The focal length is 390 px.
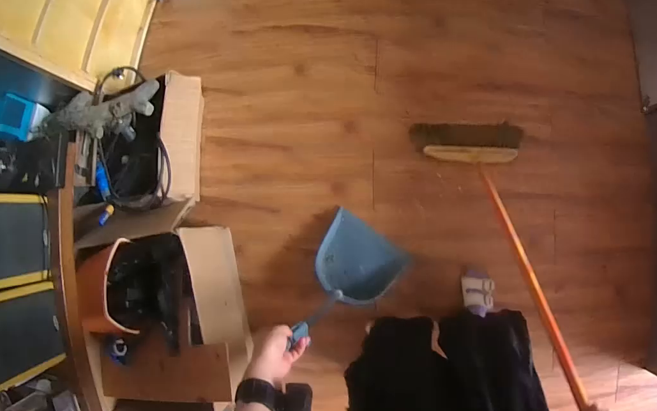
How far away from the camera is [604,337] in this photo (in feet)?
3.482

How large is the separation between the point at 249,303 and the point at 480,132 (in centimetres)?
95.7

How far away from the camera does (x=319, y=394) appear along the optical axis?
123.5cm

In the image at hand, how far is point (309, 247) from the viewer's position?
126.6cm

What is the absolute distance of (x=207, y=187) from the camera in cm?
131.8

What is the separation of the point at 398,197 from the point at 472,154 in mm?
269

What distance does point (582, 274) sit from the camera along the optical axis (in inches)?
42.57

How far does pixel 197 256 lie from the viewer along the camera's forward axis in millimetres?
948

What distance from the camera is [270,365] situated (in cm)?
48.9

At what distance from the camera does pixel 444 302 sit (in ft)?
3.756

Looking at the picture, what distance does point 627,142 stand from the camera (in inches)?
40.95

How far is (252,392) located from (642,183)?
1334 mm

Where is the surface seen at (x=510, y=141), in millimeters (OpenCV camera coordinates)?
(576, -216, 1162)

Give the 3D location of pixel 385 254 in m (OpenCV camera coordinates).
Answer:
(0.177, 0.155, 1.222)

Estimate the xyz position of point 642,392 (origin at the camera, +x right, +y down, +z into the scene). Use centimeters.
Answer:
(114.3, 73.0, 100.7)
